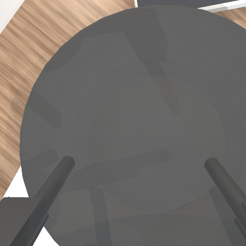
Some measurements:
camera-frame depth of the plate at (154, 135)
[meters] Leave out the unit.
0.119
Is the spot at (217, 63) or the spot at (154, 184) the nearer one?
spot at (217, 63)
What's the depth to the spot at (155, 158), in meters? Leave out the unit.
0.120
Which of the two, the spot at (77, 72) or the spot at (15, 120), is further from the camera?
spot at (15, 120)
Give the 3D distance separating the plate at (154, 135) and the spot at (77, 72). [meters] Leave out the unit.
0.086
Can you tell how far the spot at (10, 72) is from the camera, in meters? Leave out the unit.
0.137
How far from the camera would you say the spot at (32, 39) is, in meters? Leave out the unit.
0.132
